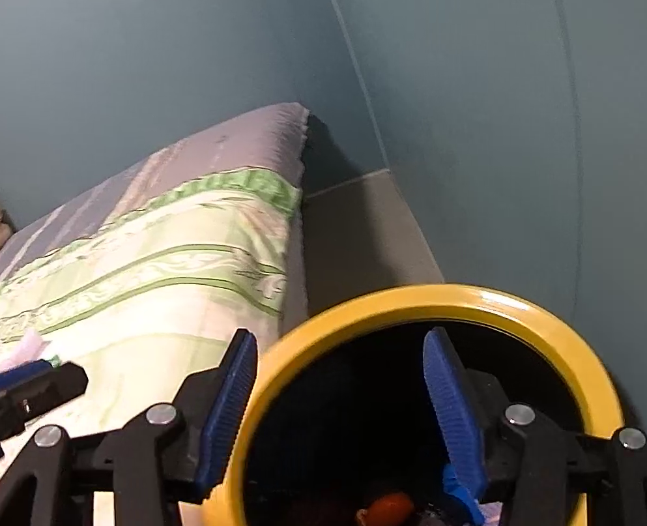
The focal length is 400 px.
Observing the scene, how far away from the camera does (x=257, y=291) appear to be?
556 mm

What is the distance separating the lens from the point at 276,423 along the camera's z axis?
1.000 ft

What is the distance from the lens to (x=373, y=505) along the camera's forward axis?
36.1 cm

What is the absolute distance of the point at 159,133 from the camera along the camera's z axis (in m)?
1.63

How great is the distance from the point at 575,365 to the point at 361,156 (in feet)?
5.33

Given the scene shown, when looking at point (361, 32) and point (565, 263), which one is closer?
point (565, 263)

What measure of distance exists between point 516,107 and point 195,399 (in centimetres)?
31.7

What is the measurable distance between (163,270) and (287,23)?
4.216 ft

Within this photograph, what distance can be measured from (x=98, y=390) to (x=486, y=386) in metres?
0.43

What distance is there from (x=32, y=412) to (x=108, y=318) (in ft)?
1.33

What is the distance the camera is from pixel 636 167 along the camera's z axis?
159 mm

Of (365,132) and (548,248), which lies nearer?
(548,248)

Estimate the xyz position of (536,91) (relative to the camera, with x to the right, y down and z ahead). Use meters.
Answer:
(0.154, -0.122, 0.241)

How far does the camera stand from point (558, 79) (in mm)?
204

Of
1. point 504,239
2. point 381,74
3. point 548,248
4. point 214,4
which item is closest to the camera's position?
point 548,248

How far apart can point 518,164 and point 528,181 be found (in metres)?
0.02

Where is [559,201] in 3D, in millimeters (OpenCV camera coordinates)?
(183, -46, 270)

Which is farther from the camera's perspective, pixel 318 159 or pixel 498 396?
pixel 318 159

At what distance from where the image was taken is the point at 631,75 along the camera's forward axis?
0.13m

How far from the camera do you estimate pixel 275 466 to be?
0.970 feet

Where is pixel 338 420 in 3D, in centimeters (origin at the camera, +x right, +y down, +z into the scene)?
(1.3, 14.4, 34.6)

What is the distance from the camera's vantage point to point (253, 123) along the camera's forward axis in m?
1.35

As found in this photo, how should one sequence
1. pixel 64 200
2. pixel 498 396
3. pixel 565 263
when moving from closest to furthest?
pixel 498 396 → pixel 565 263 → pixel 64 200
